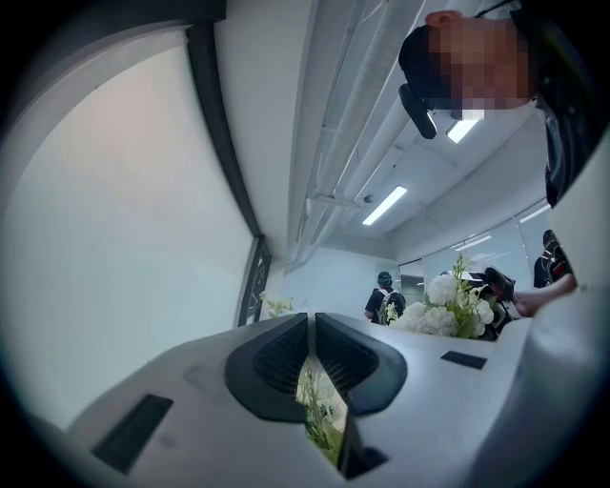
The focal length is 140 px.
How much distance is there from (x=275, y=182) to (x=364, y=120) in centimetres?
57.4

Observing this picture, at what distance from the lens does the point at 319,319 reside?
0.319ft

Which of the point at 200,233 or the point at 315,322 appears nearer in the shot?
the point at 315,322

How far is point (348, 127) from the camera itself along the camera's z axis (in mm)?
577

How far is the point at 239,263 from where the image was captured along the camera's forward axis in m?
1.153

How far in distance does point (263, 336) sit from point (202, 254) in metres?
0.773

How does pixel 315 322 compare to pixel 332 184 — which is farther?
pixel 332 184

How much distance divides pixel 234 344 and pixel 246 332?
0.048 ft

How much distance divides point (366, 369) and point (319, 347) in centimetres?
5.1

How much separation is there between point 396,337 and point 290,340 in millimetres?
63

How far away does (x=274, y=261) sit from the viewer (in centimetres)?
221.6

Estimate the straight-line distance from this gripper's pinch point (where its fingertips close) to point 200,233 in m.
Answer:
0.725

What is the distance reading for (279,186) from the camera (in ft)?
2.768

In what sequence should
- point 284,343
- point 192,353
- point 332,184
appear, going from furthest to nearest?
point 332,184
point 284,343
point 192,353

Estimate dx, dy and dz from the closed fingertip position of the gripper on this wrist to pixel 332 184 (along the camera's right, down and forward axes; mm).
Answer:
(162, -442, 845)

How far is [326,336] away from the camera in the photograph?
90mm

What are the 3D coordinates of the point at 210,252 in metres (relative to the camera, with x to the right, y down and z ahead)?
(-0.539, 0.065, 0.708)

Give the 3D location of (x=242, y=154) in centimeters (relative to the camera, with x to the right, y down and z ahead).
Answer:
(-33.3, -43.8, 63.9)

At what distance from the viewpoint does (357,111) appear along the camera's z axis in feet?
1.625

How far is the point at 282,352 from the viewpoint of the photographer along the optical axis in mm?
72

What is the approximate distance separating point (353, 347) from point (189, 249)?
0.727m

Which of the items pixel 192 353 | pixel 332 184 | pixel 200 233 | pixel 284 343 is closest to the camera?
pixel 192 353

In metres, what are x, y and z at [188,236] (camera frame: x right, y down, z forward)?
(-0.516, -0.015, 0.520)

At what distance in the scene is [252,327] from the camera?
0.079 meters

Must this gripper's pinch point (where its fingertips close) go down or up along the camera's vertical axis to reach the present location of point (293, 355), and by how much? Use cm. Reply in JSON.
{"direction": "down", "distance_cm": 2.4}

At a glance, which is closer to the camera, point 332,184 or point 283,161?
point 283,161

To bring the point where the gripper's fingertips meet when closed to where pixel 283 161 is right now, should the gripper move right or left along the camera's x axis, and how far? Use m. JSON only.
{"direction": "left", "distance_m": 0.132}
